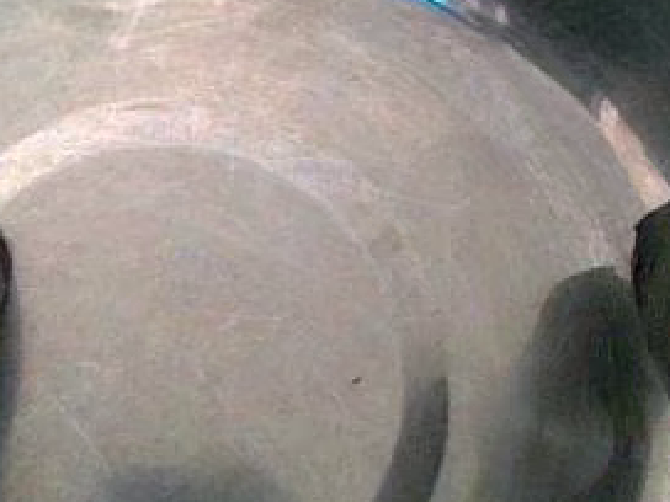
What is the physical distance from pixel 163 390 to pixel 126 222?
0.020m

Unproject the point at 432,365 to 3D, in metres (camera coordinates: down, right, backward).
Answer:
(0.012, 0.010, -0.109)

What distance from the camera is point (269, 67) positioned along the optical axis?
0.121 metres

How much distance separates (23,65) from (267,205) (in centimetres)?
3.6

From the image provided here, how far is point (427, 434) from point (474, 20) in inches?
1.97

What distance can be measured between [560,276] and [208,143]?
4.3cm

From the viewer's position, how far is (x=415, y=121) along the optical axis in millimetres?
119

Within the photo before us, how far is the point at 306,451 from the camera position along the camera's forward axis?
10.4 cm

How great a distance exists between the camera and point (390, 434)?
0.106 metres

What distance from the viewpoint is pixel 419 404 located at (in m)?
0.108

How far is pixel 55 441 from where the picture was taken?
103 mm

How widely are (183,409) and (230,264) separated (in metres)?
0.017

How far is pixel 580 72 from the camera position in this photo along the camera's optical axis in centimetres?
11.9

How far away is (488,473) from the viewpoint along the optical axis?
4.20 inches

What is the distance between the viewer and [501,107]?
12.0 cm

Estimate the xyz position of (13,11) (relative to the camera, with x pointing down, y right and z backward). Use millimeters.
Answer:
(-30, -41, -121)

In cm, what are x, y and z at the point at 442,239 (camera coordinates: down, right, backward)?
(-0.1, 1.2, -11.5)

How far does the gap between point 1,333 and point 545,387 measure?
59mm
